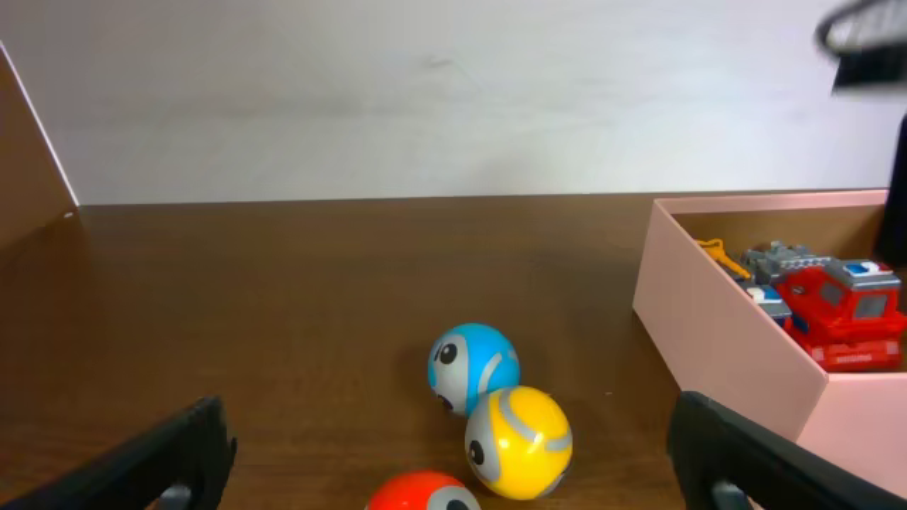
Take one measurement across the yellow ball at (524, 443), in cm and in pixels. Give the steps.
Physical size ≈ 5.5 cm
Edges: (465, 443), (571, 443)
Size in the image = 571 − 465 = 106 px
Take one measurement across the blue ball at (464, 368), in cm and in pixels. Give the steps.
Physical size ≈ 5.7 cm
Edges: (432, 389), (509, 341)
Size in the image = √((509 − 432)² + (389 − 341)²) = 91 px
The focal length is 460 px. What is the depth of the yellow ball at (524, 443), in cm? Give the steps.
Depth = focal length × physical size / size in the image = 460 × 5.5 / 106 = 23.9 cm
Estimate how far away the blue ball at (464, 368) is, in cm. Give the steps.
Depth = focal length × physical size / size in the image = 460 × 5.7 / 91 = 28.8 cm
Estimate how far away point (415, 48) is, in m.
0.54
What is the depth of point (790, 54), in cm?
53.9
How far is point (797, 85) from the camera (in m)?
0.56
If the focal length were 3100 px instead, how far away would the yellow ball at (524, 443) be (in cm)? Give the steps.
Depth = focal length × physical size / size in the image = 3100 × 5.5 / 106 = 160.8 cm
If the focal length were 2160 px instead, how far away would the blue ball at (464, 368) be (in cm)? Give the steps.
Depth = focal length × physical size / size in the image = 2160 × 5.7 / 91 = 135.3 cm
